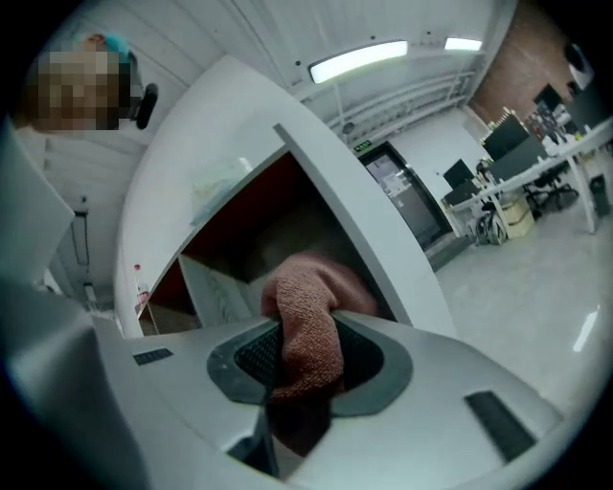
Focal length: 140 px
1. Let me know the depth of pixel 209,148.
36.0 centimeters.
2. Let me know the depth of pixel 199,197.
18.0 centimeters.
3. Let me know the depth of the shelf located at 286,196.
23.2 centimeters.
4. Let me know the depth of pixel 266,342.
7.6 centimeters.
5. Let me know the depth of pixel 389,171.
278.1 centimeters.
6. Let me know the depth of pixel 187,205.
36.3 centimeters.
